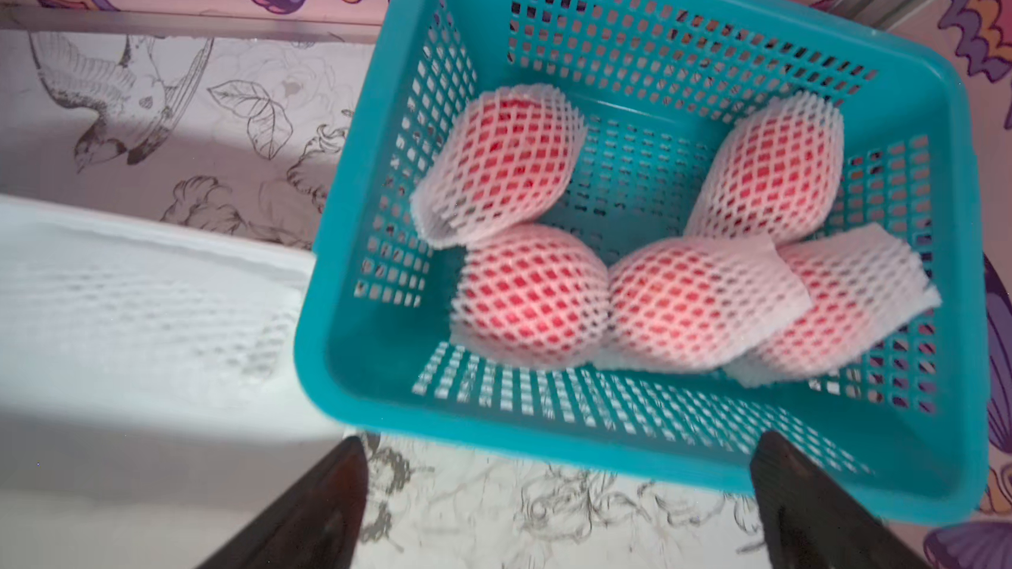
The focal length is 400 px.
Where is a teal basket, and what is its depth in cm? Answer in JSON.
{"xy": [524, 2], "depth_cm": 26.2}
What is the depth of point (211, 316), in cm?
25.4
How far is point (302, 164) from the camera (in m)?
0.287
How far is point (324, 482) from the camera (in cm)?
7.9
